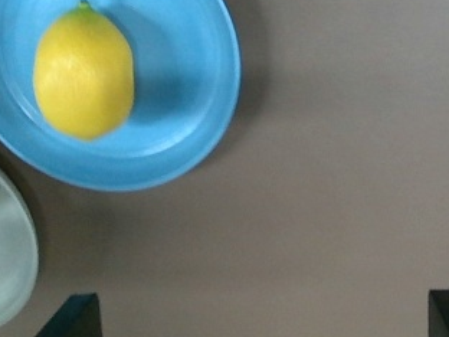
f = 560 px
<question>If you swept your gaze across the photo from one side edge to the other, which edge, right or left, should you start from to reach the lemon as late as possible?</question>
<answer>Right.</answer>
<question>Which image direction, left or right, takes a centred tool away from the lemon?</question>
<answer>Right.</answer>
